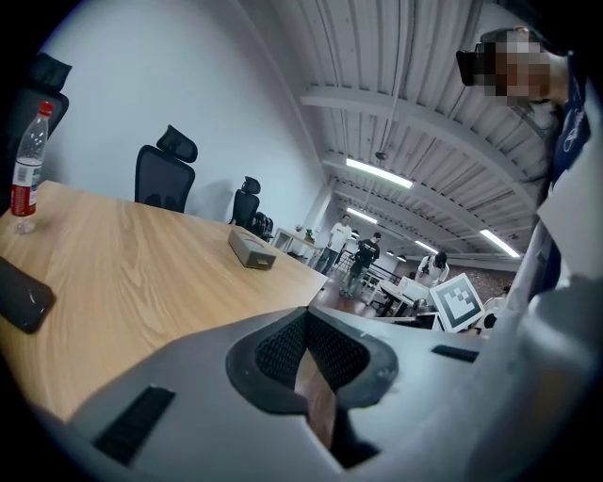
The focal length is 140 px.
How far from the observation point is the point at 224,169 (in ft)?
4.721

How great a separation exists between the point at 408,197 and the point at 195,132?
4.345 metres

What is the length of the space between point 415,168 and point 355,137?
1.280 meters

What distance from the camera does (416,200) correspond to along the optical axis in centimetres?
305.5

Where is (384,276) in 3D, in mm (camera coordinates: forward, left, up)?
(4575, -2871, -1319)

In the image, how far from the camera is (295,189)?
9.756 feet

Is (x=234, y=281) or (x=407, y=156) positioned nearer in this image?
(x=234, y=281)

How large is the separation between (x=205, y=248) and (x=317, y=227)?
3.980 m

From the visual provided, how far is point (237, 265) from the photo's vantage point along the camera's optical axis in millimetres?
451

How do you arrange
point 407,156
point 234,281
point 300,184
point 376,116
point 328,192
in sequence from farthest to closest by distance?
point 328,192 → point 300,184 → point 407,156 → point 376,116 → point 234,281

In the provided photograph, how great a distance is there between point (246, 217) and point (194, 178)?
0.710 m

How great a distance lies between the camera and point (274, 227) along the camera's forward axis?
290.5 cm

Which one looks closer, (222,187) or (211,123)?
(211,123)

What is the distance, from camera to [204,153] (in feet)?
3.770

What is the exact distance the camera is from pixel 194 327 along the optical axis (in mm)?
169

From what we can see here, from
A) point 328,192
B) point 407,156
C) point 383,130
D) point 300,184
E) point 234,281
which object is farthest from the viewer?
point 328,192

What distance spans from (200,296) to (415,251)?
595.7cm

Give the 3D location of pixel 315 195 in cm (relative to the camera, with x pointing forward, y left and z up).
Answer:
(402.9, -32.8, 128.2)

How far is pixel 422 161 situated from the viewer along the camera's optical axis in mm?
1864

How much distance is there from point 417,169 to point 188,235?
11.038ft

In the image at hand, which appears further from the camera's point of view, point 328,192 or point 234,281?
point 328,192

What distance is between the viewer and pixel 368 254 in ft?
8.828

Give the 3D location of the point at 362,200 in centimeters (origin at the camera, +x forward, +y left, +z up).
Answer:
(410.9, -178.9, 117.7)
